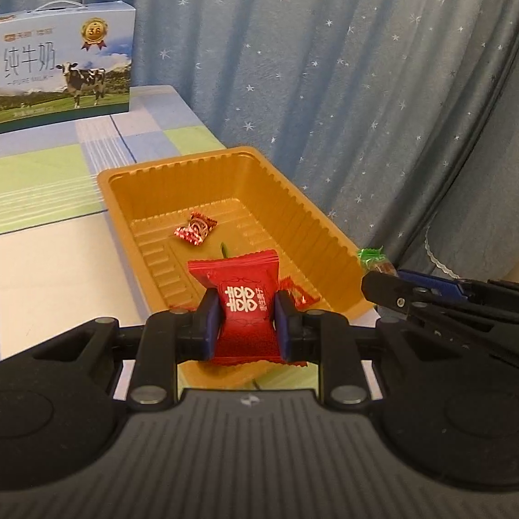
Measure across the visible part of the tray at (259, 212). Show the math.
Physical size ≈ 23.8 cm
Edge pixels: (114, 226), (343, 234)
Size in pixels = sqrt((343 - 114)^2 + (234 - 226)^2) = 229 px
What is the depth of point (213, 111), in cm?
88.7
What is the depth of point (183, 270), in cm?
36.7
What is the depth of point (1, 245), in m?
0.325
